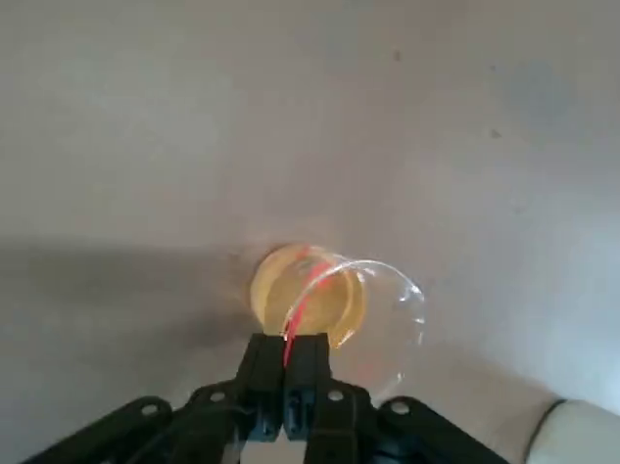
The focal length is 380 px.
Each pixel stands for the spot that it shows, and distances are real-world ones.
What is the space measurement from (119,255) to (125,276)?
14 millimetres

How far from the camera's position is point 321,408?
94 mm

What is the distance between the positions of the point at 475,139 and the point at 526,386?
27.9 centimetres

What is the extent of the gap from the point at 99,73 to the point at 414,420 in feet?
0.753

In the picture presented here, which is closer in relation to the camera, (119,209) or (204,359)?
(119,209)

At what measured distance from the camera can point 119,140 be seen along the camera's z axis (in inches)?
8.62

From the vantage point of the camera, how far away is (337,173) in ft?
0.919

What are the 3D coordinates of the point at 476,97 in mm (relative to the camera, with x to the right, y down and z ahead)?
(145, -117, 327)

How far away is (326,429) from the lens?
86 mm

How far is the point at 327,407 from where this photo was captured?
3.72 inches

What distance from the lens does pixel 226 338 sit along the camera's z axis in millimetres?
261

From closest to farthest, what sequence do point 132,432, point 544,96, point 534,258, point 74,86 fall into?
point 132,432 → point 74,86 → point 544,96 → point 534,258

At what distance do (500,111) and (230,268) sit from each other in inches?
10.86

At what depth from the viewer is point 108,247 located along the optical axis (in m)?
0.223

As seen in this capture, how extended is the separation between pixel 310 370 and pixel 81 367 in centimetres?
18.0

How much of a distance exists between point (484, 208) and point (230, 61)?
0.829 feet

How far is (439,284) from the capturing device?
0.336 metres

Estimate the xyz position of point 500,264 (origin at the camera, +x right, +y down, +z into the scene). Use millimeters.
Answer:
(186, 32, 367)

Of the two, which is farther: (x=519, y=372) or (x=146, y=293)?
(x=519, y=372)

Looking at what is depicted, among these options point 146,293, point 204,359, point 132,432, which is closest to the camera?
point 132,432

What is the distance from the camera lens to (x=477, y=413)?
382 millimetres

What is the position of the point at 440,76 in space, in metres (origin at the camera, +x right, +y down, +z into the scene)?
(0.106, -0.127, 0.308)

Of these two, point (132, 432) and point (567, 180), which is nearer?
point (132, 432)
